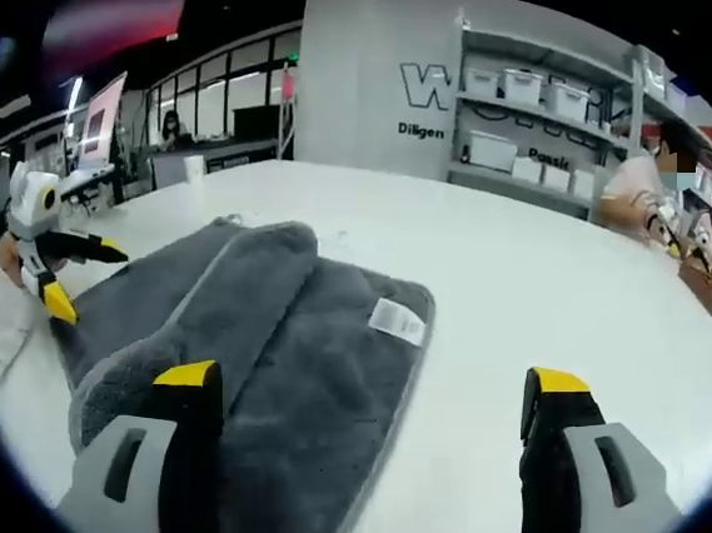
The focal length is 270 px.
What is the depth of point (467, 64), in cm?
187.2
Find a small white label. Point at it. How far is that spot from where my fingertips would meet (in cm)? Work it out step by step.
Where the fingertips would meet: at (386, 357), depth ≈ 12.8 cm
Small white label: at (391, 318), depth ≈ 23.4 cm
Ahead = object depth − fingertip depth = 23.4 − 12.8 = 10.6 cm
Right of the fingertips ≈ 1.2 cm
Down from the fingertips ≈ 0.7 cm
Distance = √(ahead² + right² + down²) = √(10.6² + 1.2² + 0.7²) = 10.7 cm
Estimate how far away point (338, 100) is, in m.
2.403
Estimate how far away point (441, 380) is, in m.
0.183
